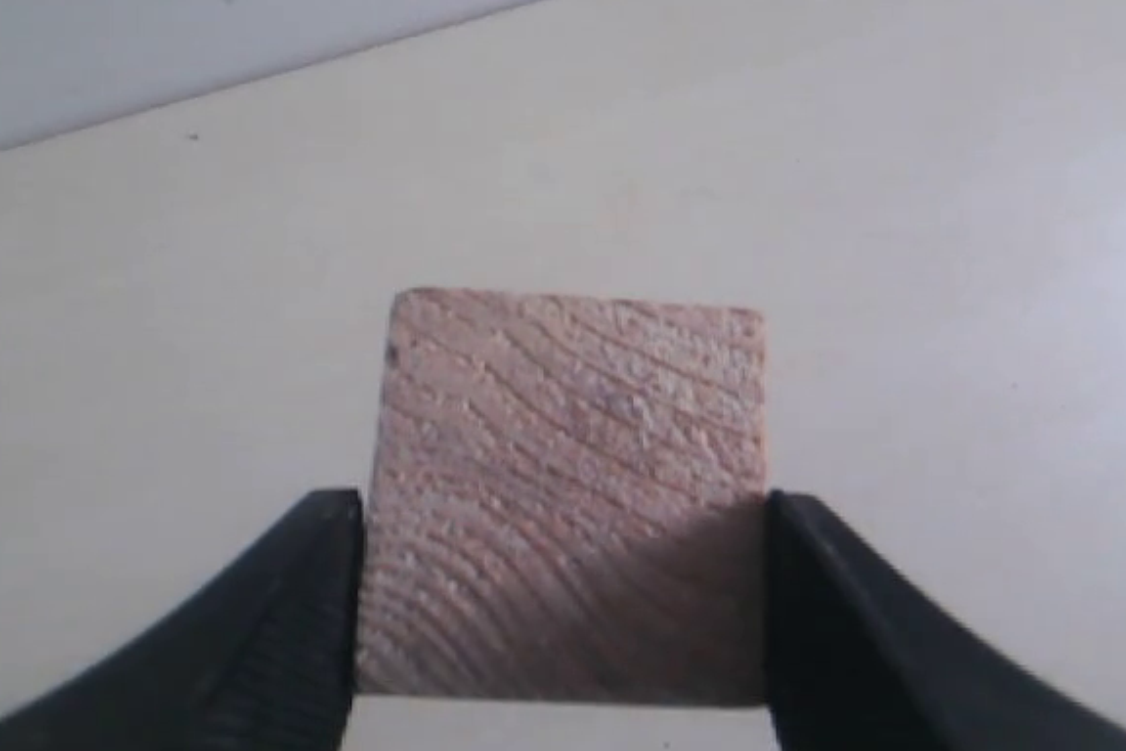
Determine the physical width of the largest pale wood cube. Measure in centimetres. 4.4
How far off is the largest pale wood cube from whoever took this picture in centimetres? 10.9
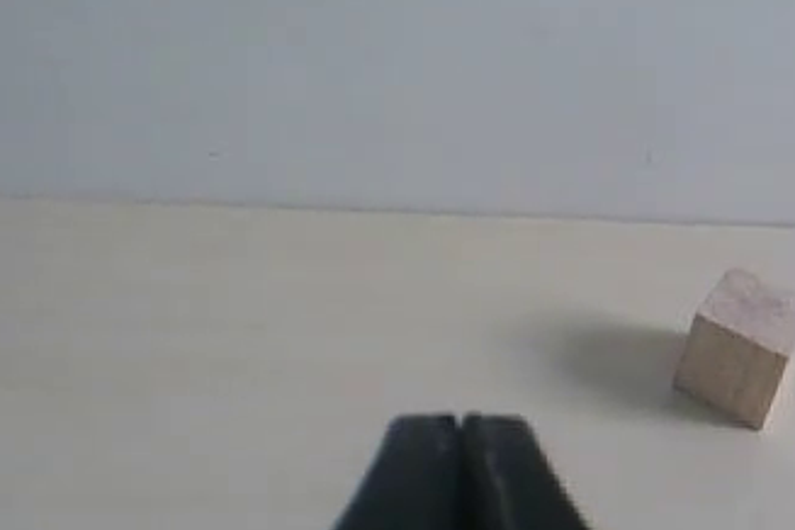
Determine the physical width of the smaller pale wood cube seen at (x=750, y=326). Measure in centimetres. 5.1
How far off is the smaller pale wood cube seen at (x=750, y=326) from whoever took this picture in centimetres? 58.2
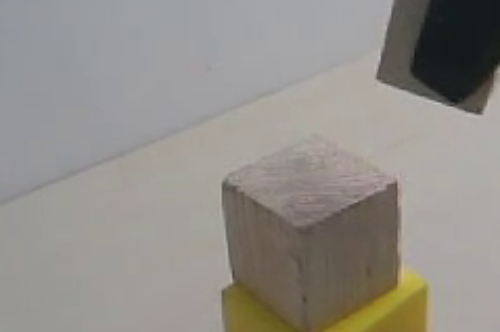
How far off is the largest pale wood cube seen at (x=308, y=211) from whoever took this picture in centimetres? 37.1
